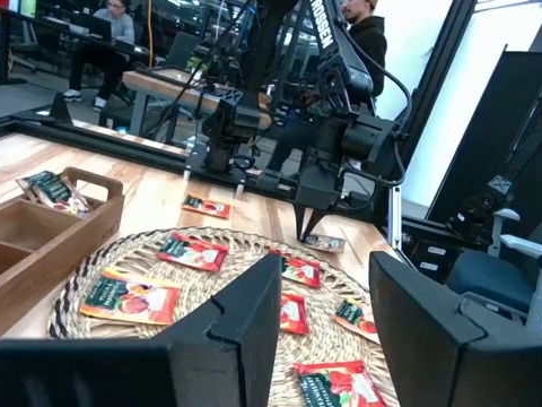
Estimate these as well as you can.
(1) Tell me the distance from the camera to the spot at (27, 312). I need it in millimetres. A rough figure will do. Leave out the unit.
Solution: 314
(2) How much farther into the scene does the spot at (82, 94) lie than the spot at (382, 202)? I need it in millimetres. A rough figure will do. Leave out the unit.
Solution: 2617
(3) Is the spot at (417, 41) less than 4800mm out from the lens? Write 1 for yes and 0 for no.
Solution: 1
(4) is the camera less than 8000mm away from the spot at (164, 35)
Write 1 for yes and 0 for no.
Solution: 1
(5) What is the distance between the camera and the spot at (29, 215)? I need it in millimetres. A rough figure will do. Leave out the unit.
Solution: 383
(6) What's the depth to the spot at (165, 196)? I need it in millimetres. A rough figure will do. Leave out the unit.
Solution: 623
